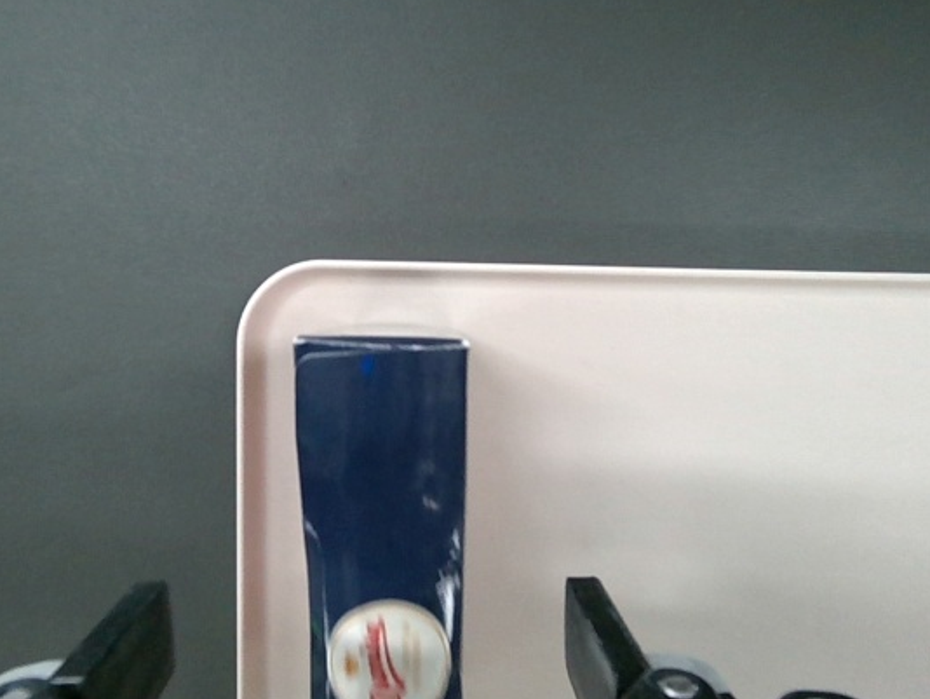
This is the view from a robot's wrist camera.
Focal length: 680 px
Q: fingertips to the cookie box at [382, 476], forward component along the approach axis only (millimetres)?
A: roughly 53 millimetres
